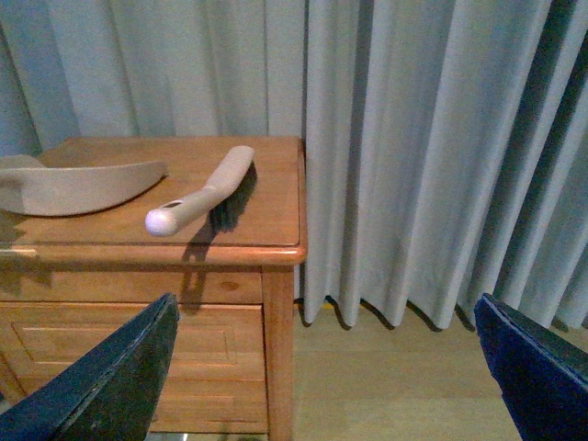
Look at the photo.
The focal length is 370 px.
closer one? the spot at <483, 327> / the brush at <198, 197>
spot at <483, 327>
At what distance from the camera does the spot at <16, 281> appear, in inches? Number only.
17.4
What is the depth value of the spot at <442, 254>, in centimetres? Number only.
87.5
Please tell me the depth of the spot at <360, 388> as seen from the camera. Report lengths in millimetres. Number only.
797
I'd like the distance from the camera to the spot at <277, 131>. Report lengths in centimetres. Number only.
74.0
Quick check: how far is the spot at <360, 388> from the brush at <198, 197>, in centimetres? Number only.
62.8
